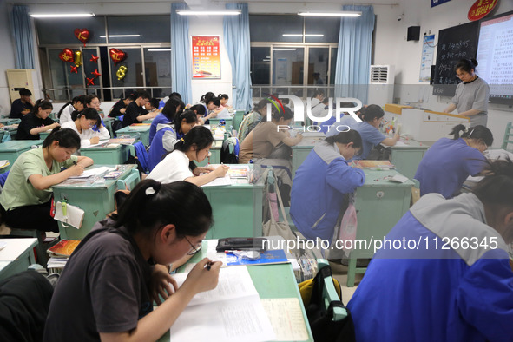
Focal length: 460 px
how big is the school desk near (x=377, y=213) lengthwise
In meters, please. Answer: 0.89
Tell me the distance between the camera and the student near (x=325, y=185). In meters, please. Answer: 3.23
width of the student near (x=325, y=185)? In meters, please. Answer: 0.41
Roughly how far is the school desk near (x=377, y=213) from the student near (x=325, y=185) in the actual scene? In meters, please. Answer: 0.48
